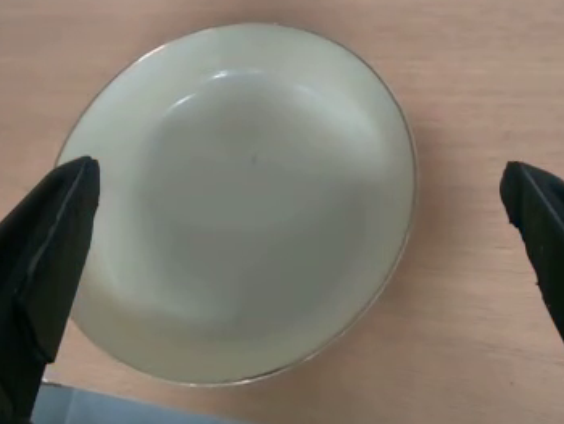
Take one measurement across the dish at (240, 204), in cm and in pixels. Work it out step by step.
True size ≈ 13.0 cm
Edges: (223, 27), (257, 380)
Size in the image = √((257 − 223)² + (380 − 27)²) = 355 px
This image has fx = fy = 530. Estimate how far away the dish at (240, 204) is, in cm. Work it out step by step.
Depth = focal length × true size ÷ size in the image = 530 × 13.0 ÷ 355 = 19.4 cm
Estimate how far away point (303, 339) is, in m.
0.167
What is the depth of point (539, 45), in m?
0.197
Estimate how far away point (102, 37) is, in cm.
24.5
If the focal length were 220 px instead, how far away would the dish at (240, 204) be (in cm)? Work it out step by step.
Depth = focal length × true size ÷ size in the image = 220 × 13.0 ÷ 355 = 8.1 cm
